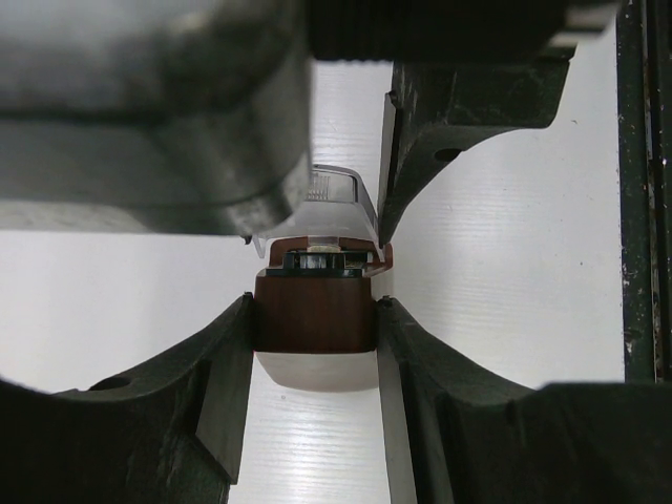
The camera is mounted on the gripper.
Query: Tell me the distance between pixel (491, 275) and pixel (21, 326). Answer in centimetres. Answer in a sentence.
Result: My estimate is 38.3 cm.
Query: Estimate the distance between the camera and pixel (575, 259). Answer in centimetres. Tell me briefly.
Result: Maybe 32.5 cm.
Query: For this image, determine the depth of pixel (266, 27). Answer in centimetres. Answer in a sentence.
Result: The depth is 3.9 cm.
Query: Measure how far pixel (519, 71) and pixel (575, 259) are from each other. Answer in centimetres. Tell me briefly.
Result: Just about 29.1 cm.
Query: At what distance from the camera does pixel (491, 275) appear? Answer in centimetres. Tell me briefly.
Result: Somewhere near 32.5 cm.
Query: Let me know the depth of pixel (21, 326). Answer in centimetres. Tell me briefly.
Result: Approximately 33.2 cm.
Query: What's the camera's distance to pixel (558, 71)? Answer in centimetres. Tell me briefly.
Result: Looks like 7.8 cm.
